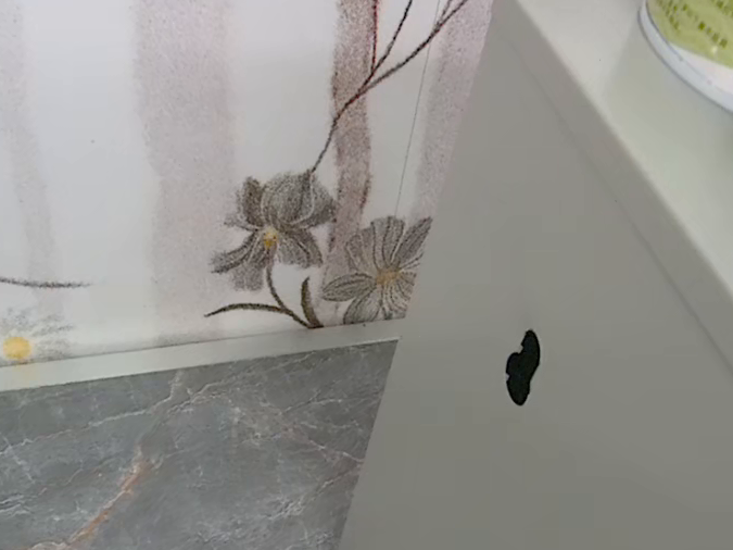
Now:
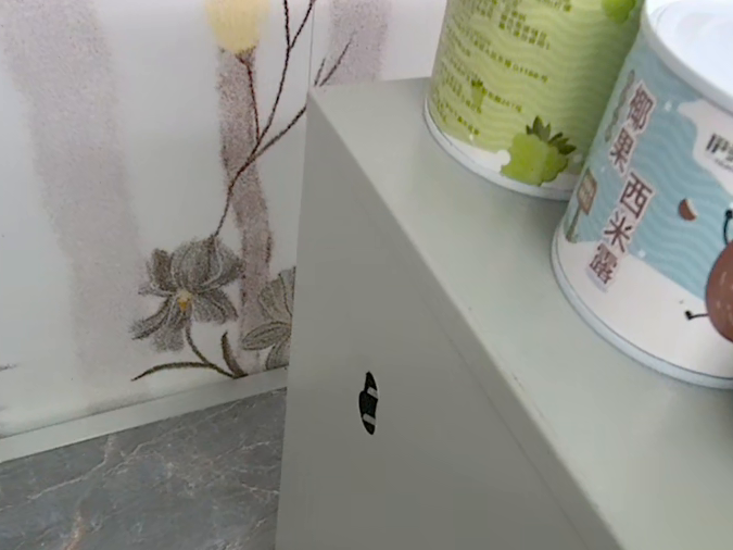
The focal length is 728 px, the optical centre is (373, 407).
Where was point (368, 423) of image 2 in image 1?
[517, 392]
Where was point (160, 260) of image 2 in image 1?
[251, 190]
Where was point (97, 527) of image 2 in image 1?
[156, 465]
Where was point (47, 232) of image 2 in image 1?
[138, 143]
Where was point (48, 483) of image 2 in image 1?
[110, 412]
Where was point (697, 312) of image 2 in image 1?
out of view
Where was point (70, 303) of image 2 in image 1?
[152, 225]
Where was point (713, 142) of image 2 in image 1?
out of view
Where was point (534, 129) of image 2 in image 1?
out of view
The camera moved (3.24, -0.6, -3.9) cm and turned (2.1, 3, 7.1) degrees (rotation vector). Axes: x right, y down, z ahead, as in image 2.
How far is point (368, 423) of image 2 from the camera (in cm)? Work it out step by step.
Same point in image 1: (517, 392)
Lens distortion: small
With the camera's turn undone = (517, 392) rotated by (-2.1, -3, -7.1) degrees = (477, 403)
Parallax in x = 477 - 368 = 109 px
Pixels from centre = 477 - 373 = 104 px
Depth = (focal length × move right - pixels from centre × move ahead) / parallax = (728 × 3.24 - 104 × (-3.9)) / 109 = (2358.72 - (-405.6)) / 109 = 2764.32 / 109 = 25.4 cm
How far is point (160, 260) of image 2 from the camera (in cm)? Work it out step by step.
Same point in image 1: (251, 190)
Lens distortion: small, but non-square pixels can throw off triangulation
Depth ≈ 54.6 cm
